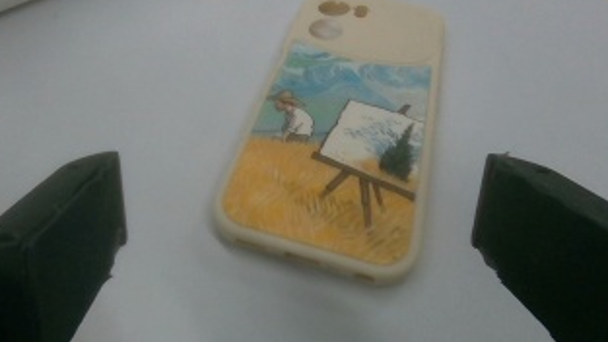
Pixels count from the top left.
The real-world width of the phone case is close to 7.8 centimetres.
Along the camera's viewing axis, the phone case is 16.3 centimetres out.
